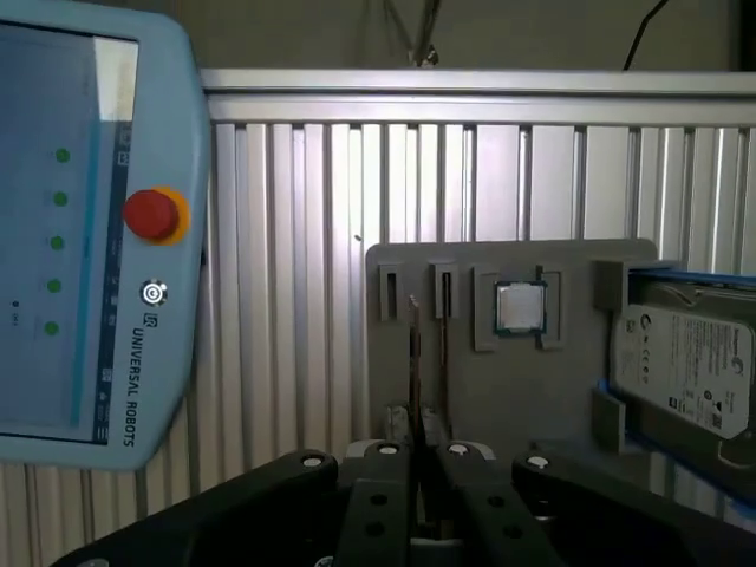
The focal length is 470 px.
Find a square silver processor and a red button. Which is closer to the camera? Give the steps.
Square silver processor: at (521, 300), depth: about 31.9 cm
Red button: at (150, 213), depth: about 27.4 cm
Depths: 27.4 < 31.9
Closer to the camera: red button
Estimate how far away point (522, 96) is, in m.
0.326
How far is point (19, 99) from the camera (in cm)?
29.0
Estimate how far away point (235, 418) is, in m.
0.338
